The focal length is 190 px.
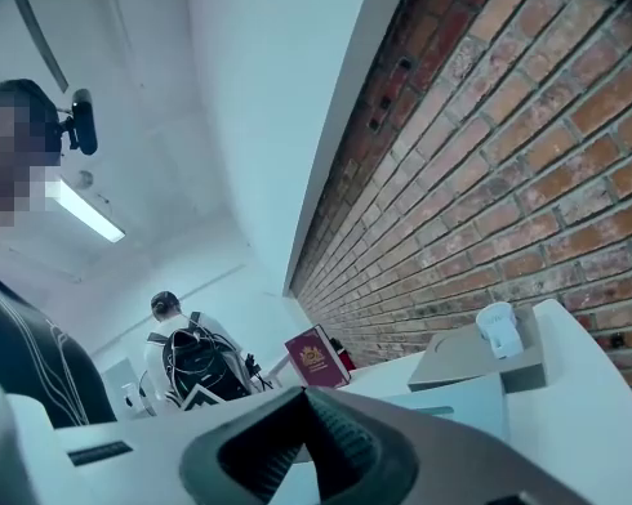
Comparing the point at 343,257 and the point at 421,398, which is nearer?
the point at 421,398

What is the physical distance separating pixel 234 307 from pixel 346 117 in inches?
101.32

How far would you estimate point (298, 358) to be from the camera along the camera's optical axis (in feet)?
1.985

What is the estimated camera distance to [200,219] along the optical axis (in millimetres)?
2793

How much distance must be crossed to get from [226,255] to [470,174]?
114.43 inches

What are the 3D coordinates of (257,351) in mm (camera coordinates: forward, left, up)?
(2302, 783, -1296)

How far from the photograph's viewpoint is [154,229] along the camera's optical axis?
2.353 metres

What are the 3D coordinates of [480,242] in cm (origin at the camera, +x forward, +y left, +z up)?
(40.1, -39.9, 3.7)

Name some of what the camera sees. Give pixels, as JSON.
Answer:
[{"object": "backpack", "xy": [194, 352]}]

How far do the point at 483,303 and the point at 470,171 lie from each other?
342 mm

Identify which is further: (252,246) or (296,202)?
(252,246)

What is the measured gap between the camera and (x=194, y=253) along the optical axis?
267.5 cm

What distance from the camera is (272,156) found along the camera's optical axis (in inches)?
34.35

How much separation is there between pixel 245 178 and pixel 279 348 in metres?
2.073

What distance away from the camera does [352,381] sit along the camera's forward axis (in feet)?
1.735

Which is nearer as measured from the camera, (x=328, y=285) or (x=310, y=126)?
(x=310, y=126)

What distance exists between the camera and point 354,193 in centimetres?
74.6

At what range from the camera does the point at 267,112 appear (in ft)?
2.356
